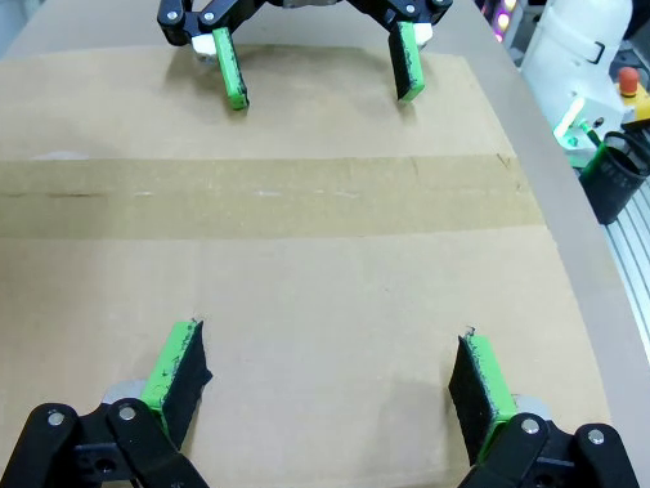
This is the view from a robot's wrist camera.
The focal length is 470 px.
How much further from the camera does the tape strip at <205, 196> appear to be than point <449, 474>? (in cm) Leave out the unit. 5.2
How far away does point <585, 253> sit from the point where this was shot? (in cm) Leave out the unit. 33.9
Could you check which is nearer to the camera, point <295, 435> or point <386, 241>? point <295, 435>
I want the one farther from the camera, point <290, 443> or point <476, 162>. point <476, 162>
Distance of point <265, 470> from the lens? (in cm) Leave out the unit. 13.0
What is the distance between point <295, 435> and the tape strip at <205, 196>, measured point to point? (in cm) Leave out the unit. 10.3
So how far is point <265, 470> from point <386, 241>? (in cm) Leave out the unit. 9.8
